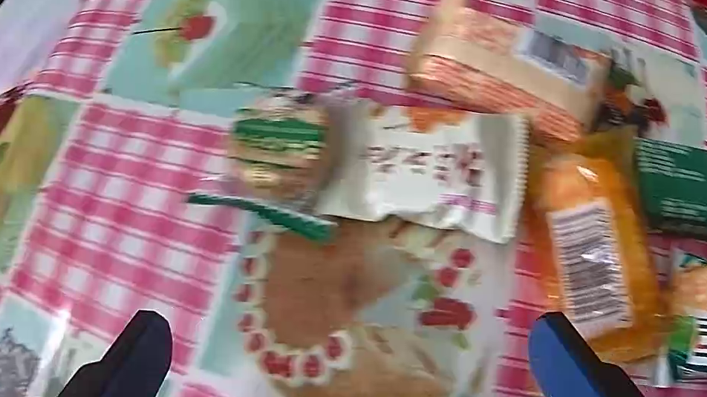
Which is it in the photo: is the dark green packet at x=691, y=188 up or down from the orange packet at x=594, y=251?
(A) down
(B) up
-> (B) up
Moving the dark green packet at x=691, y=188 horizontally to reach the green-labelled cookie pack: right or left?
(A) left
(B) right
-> (A) left
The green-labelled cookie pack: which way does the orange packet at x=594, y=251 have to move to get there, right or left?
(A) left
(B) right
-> (A) left
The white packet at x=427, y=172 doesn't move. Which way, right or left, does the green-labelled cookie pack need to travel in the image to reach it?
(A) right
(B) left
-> (A) right
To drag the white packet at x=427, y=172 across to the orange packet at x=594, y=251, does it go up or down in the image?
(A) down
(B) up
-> (A) down
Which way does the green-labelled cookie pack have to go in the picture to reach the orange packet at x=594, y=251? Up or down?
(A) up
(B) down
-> (B) down
